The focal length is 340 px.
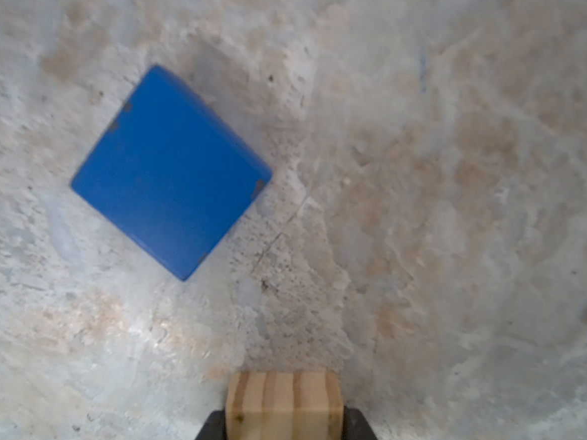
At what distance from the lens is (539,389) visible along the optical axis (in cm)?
9.9

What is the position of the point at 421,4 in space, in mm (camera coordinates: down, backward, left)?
(-44, -77, -28)

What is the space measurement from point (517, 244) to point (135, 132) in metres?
0.095

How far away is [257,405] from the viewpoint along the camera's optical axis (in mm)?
83

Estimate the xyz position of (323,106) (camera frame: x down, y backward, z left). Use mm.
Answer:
(-24, -81, -7)

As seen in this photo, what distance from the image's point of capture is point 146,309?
0.293ft

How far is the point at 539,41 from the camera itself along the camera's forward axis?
0.262ft

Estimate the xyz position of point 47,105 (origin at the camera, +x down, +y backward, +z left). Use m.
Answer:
(-0.025, -0.078, 0.057)

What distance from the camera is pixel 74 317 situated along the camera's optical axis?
89 millimetres

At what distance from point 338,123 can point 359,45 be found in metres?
0.016

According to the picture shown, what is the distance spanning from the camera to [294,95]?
0.262 feet

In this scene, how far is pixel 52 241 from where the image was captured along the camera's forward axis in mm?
85

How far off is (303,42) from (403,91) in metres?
0.025

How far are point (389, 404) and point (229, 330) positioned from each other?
0.171 ft

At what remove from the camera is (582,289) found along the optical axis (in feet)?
0.305

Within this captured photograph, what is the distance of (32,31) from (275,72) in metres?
0.054

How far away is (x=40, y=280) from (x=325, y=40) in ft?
0.299

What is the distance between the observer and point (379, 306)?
92 mm
